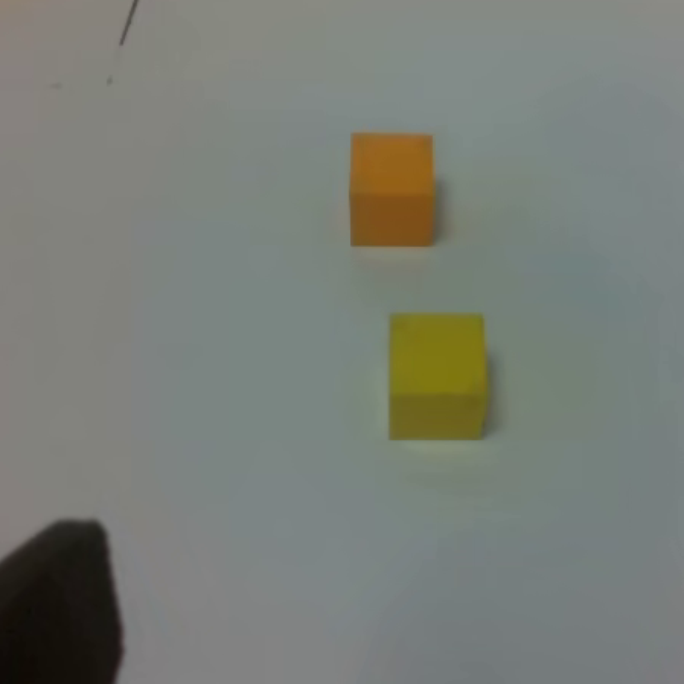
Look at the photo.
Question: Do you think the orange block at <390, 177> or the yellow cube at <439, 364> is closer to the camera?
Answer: the yellow cube

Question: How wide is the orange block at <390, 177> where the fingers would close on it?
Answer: 4.0 cm

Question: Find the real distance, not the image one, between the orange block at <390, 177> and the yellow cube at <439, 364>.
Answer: 11.2 cm

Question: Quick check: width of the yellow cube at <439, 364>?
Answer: 4.0 cm

